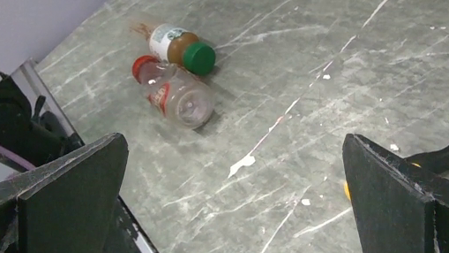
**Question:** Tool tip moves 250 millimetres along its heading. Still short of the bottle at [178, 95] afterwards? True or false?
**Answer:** false

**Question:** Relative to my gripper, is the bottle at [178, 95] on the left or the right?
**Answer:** left

